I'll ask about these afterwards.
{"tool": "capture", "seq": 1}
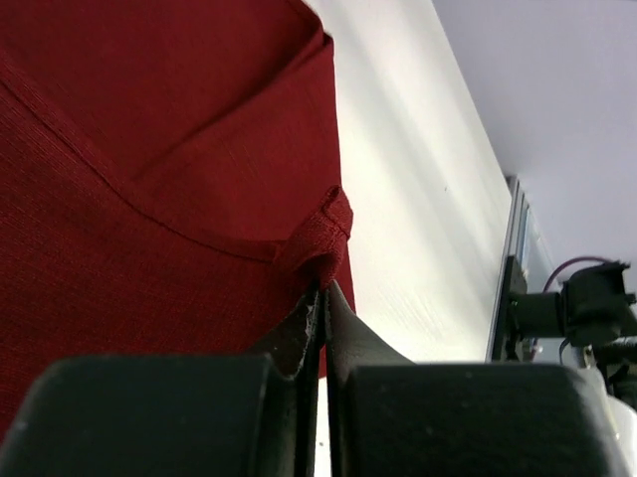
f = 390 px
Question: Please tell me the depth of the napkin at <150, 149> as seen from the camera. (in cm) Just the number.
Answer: 18.5

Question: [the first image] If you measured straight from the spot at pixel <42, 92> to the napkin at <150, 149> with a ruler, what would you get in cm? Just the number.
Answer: 4.6

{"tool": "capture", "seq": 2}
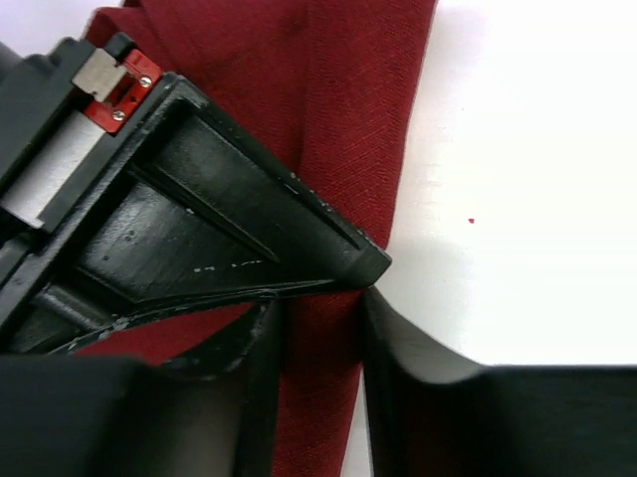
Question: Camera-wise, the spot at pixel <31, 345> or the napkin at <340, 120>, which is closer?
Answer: spot at pixel <31, 345>

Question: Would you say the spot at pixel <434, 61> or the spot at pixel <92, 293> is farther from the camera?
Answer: spot at pixel <434, 61>

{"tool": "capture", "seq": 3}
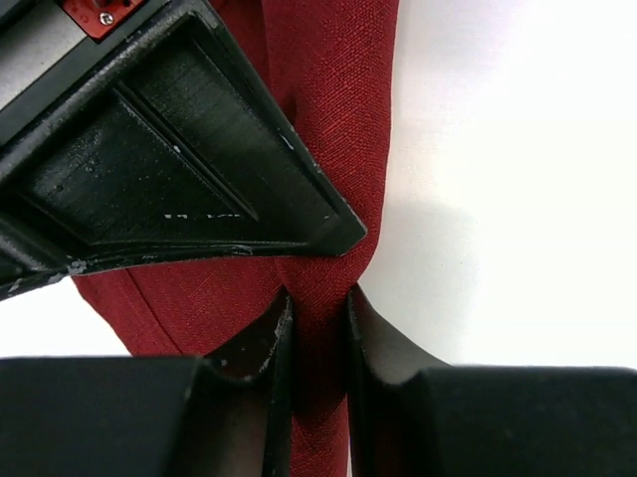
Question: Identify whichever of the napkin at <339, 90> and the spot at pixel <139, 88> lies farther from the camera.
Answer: napkin at <339, 90>

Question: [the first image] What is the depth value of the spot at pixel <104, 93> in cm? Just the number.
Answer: 17.2

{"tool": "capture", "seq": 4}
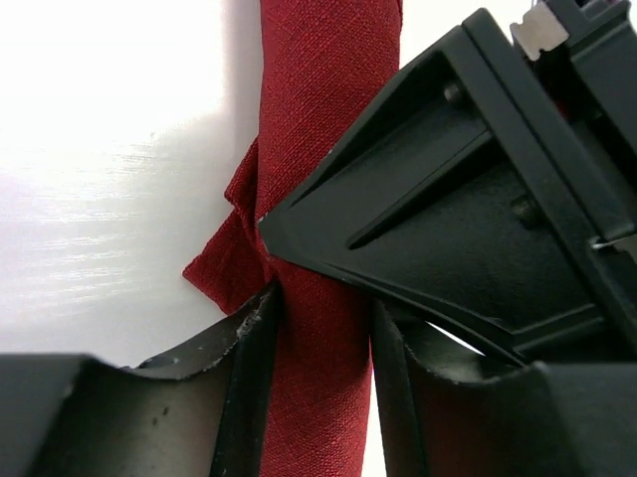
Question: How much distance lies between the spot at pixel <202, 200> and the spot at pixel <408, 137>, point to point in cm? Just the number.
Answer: 7.0

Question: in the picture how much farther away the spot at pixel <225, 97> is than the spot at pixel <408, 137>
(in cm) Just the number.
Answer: 3.2

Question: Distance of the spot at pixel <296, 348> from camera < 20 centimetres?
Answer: yes

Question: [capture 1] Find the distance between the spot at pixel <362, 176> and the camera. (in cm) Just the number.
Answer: 33.0

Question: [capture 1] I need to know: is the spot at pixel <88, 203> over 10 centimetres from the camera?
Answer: yes

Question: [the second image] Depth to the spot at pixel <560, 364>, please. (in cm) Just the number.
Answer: 13.2

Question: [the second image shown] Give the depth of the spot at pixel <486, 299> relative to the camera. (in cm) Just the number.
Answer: 13.9

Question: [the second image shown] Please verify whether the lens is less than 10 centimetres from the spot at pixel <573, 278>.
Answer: no

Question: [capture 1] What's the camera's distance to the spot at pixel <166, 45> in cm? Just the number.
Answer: 20.2

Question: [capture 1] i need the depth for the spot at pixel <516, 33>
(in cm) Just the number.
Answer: 58.9

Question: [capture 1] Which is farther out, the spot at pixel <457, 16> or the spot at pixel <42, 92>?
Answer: spot at pixel <457, 16>

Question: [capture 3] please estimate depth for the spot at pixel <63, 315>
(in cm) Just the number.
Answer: 21.1

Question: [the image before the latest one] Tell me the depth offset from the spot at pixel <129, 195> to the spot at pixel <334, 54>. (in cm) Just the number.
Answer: 2.7

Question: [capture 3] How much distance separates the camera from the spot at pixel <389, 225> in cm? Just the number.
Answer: 14.7

